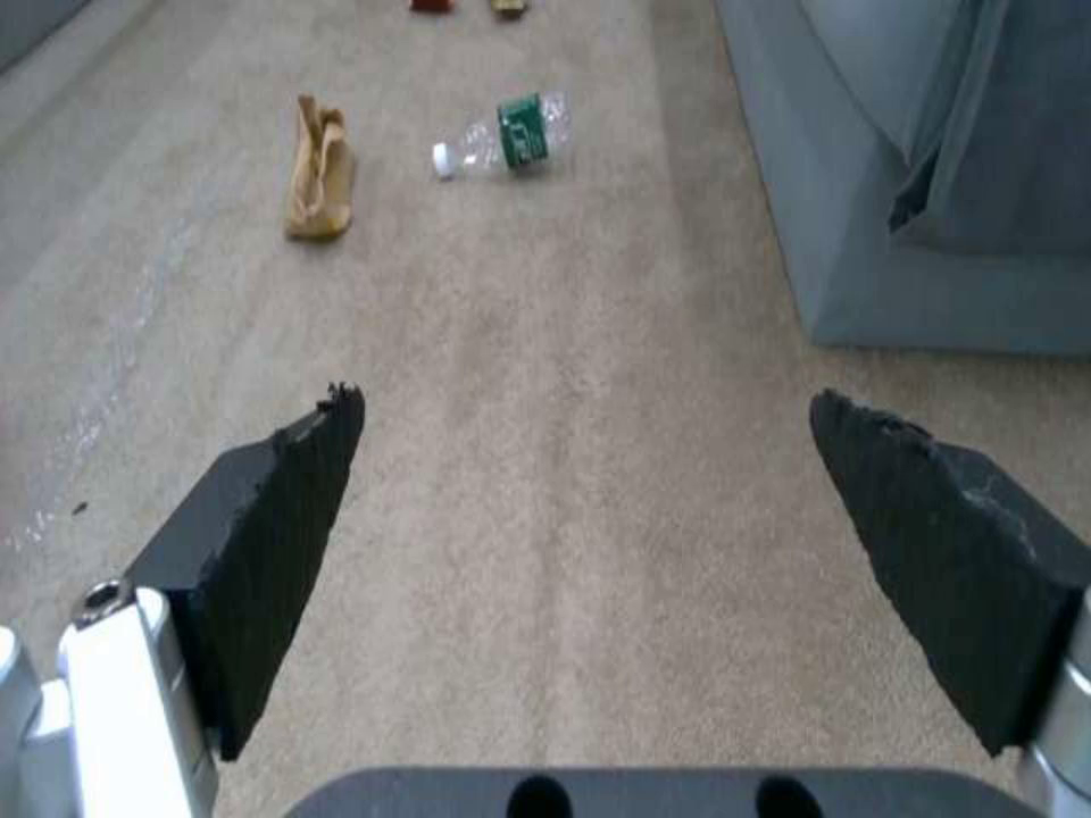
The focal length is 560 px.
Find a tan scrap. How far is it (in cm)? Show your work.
Pixel: (321, 169)
Edges: (293, 166), (354, 172)
Apparent size = √((354 − 293)² + (172 − 166)²) = 61 px
Actual size ≈ 7.3 cm
Depth = focal length × actual size / apparent size = 560 × 7.3 / 61 = 67.0 cm
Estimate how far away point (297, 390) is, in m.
0.55
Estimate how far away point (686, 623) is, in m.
0.41
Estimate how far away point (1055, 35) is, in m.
0.32
